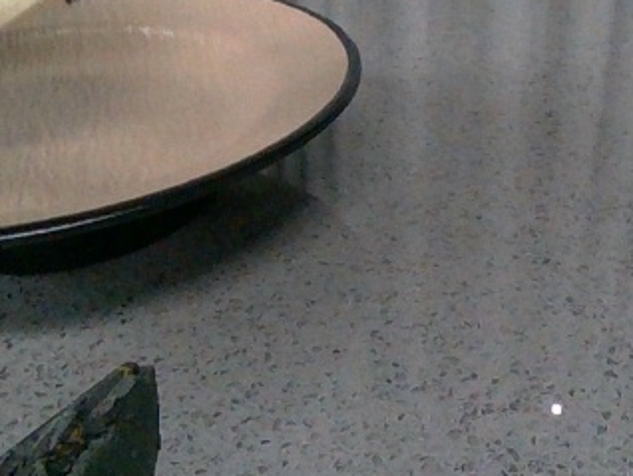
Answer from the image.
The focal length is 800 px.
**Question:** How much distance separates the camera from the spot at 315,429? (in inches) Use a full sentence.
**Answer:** Seen from the camera, the spot at 315,429 lies at a depth of 7.9 in.

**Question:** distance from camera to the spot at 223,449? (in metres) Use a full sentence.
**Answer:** The depth of the spot at 223,449 is 0.197 m.

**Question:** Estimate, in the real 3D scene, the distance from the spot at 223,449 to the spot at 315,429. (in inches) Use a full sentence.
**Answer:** The distance separating the spot at 223,449 and the spot at 315,429 is roughly 0.9 in.

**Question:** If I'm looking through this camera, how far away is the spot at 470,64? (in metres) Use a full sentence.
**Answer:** Along the camera's viewing axis, the spot at 470,64 is 0.417 m out.

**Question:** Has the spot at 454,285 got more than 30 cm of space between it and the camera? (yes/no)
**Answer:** No.

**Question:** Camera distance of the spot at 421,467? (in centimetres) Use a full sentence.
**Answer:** In camera coordinates, the spot at 421,467 has a depth of 18.7 cm.

